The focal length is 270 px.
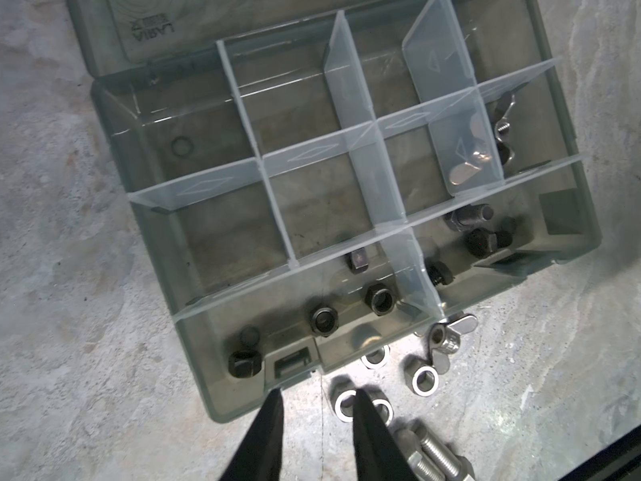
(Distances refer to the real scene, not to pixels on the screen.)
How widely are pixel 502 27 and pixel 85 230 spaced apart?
346mm

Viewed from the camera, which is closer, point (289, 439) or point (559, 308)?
point (289, 439)

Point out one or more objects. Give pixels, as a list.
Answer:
- organiser case [198,354]

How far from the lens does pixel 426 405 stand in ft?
0.750

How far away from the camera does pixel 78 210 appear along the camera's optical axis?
0.616 ft

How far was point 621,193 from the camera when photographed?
26.8 cm

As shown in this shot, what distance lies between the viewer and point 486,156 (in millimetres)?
183

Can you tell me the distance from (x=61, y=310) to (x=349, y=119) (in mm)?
238

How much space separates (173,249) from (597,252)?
0.375 metres

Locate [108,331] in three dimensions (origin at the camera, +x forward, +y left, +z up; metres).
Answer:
(0.189, 0.152, -0.061)

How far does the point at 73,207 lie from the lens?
18.7cm

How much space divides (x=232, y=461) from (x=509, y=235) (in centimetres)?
25.0

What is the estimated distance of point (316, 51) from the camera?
19.8 centimetres

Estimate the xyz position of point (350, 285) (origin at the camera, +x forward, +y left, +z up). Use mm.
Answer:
(218, -24, -34)

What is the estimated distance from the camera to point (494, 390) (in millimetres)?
240

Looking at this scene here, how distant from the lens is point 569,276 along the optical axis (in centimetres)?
25.6

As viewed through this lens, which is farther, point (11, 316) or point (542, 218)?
point (542, 218)

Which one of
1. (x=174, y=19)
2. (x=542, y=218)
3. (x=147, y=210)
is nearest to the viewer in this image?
(x=147, y=210)
